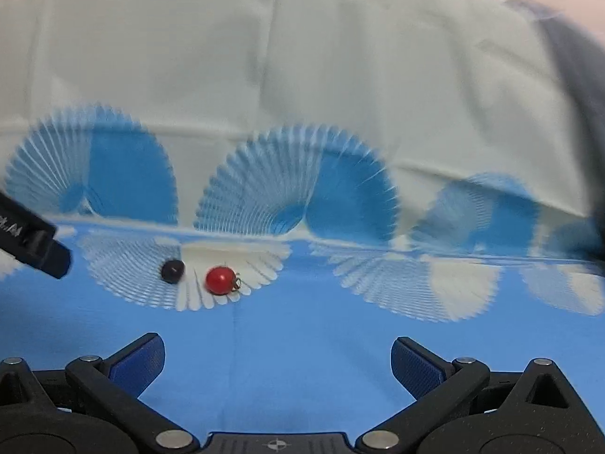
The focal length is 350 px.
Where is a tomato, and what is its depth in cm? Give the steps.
Pixel: (221, 279)
Opposite edges: (205, 282), (239, 279)
Size in pixels = sqrt((239 - 205)^2 + (282 - 279)^2) = 34 px
Real size ≈ 3.6 cm
Distance = focal length * real size / size in pixels = 350 * 3.6 / 34 = 37.1 cm
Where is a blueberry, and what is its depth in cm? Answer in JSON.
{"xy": [171, 270], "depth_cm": 37.0}
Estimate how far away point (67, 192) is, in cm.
41.9
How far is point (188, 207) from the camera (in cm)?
44.8
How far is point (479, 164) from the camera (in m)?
0.44
